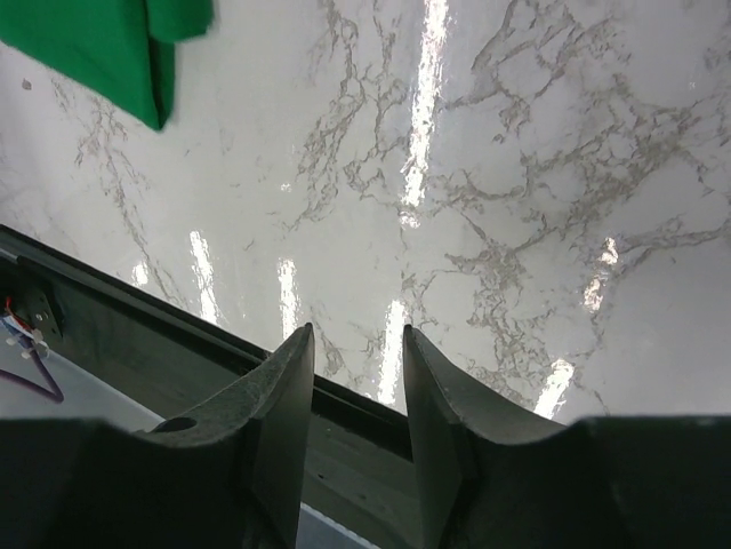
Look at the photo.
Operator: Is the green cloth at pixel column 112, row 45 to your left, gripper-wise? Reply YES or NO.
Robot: YES
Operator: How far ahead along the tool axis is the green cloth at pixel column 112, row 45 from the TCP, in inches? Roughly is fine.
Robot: 6
